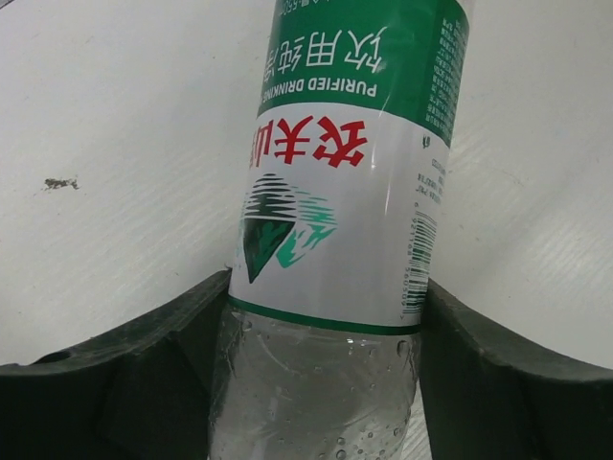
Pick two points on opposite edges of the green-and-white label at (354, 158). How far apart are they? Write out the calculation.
Real span ≈ 5.6 cm
Edge pixels: (253, 143), (445, 172)
Span in the image = √((445 − 253)² + (172 − 143)²) = 194 px
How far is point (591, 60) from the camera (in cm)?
18.8
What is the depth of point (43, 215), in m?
0.156
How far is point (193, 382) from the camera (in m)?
0.101
